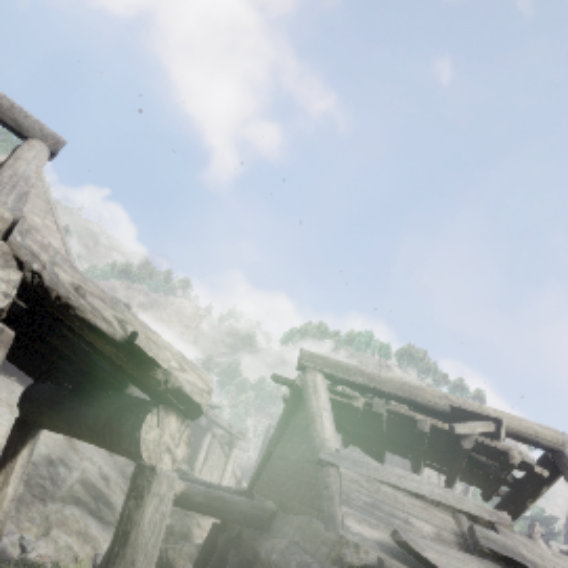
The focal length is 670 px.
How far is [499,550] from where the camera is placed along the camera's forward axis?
32.2ft

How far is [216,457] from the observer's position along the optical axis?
39.3 metres

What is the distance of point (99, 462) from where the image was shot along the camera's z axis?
84.9 ft

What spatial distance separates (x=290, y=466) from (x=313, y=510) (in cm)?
258

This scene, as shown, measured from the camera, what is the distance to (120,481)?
90.0 ft

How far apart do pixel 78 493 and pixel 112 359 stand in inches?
791

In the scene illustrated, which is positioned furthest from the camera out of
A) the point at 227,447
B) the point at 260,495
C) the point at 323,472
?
the point at 227,447

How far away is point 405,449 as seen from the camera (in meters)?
14.1

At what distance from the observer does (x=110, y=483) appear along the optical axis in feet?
84.1

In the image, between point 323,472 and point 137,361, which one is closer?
point 137,361

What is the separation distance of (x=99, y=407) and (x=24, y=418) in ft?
9.97

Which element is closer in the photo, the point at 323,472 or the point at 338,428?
the point at 323,472

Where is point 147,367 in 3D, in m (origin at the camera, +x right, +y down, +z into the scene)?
(-1.27, 0.72, 6.24)

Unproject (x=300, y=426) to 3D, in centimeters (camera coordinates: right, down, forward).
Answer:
(23, 251, 1318)

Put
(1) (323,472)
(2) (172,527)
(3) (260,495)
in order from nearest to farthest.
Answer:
(1) (323,472) → (3) (260,495) → (2) (172,527)

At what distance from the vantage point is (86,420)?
24.7 ft

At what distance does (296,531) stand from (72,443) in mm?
16824

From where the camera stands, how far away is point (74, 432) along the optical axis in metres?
7.92

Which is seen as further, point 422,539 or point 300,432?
point 300,432

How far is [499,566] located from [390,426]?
4520mm

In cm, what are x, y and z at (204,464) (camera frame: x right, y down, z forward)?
(-454, 940, 3836)

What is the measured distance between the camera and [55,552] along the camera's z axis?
71.8ft

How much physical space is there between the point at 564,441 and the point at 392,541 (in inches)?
228
